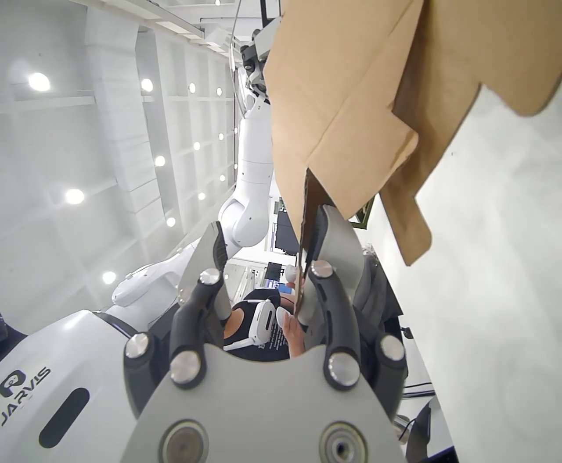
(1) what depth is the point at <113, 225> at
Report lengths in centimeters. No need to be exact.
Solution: I'd estimate 365 cm.
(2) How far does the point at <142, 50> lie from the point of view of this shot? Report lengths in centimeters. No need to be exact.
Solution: 355 cm from the camera.
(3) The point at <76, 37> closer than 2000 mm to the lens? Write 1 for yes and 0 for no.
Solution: 0
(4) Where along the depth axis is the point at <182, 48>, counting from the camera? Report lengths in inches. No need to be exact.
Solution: Estimated at 157 in.
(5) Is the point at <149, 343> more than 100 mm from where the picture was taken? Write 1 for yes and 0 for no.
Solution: 0
